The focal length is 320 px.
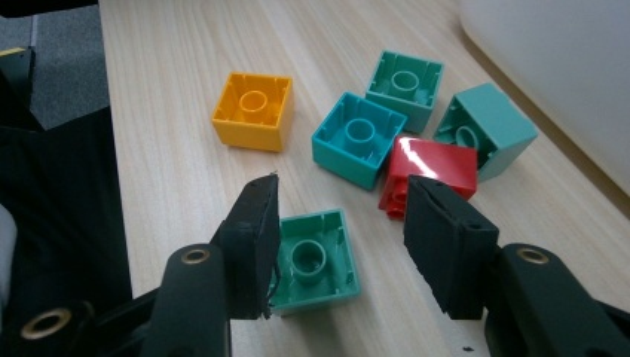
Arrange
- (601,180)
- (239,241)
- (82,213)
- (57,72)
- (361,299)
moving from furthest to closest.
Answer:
(57,72), (82,213), (601,180), (361,299), (239,241)

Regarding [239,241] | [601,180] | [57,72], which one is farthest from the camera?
[57,72]

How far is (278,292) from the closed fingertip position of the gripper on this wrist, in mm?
42

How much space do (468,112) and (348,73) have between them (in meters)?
0.079

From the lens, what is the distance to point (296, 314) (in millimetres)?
126

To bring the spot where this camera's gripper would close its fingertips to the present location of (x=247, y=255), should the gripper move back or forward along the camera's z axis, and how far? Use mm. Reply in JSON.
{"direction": "back", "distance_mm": 41}

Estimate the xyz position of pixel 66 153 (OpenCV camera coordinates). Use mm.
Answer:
(-196, -20, 253)

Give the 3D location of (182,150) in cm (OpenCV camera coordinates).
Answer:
(-6.8, -1.5, 16.6)

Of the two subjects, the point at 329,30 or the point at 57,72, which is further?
the point at 57,72

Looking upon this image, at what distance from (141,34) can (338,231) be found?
0.189m

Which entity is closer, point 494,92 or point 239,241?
point 239,241

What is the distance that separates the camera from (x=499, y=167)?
143 mm

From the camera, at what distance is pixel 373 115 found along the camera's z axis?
0.149 meters

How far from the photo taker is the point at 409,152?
0.404ft

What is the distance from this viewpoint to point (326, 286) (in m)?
0.124

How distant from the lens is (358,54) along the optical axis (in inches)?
7.73

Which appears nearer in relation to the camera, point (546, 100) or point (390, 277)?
point (390, 277)

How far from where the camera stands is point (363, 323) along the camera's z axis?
0.124 m

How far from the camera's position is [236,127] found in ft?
0.480

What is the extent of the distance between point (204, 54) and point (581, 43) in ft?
0.630

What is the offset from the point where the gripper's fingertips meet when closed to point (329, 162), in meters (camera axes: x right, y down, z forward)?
(-0.002, -0.016, 0.035)

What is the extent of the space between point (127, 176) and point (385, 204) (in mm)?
126

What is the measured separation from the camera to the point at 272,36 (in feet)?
0.680

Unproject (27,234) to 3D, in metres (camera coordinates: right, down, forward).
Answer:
(-0.175, 0.034, 0.196)

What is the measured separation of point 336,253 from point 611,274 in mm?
112

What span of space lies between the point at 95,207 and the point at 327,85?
0.187 m

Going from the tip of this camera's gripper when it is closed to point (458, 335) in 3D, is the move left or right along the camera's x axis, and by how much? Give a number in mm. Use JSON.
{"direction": "right", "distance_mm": 46}
